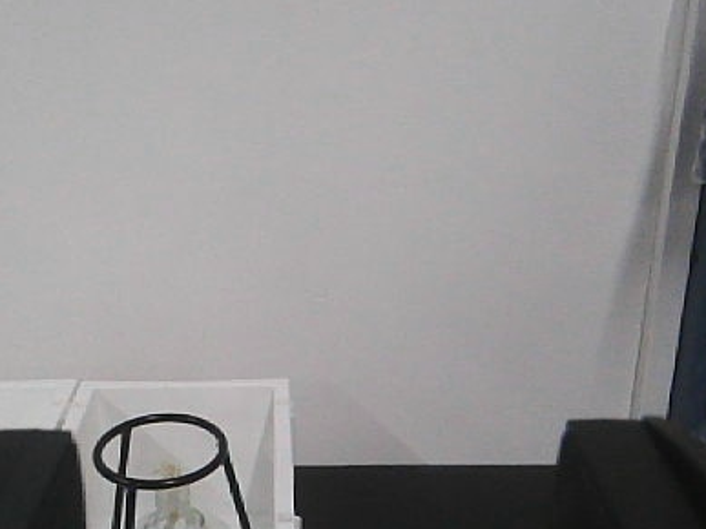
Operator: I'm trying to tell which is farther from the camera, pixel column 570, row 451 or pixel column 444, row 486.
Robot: pixel column 444, row 486
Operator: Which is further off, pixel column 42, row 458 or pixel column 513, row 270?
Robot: pixel column 513, row 270
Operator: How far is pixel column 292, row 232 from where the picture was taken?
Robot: 70 centimetres
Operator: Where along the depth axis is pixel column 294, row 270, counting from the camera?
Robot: 71 centimetres
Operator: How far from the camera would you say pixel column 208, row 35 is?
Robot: 65 centimetres
